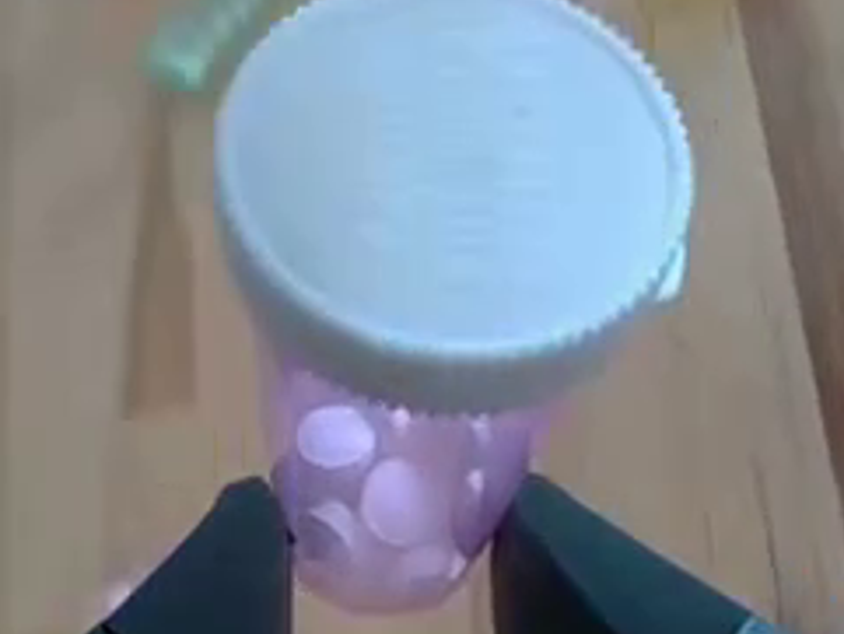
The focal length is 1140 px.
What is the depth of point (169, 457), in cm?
36.8
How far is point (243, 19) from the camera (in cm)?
39.4
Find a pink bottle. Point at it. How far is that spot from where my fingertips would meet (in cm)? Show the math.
Where the fingertips would meet: pixel (403, 525), depth ≈ 10.9 cm
Pink bottle: pixel (453, 152), depth ≈ 6.7 cm
Forward = object depth - fingertip depth = 6.7 - 10.9 = -4.2 cm
Right of the fingertips ≈ -0.1 cm
Down from the fingertips ≈ -2.9 cm
Straight-line distance = √(forward² + right² + down²) = √((-4.2)² + (-0.1)² + (-2.9)²) = 5.1 cm
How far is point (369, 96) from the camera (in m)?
0.07
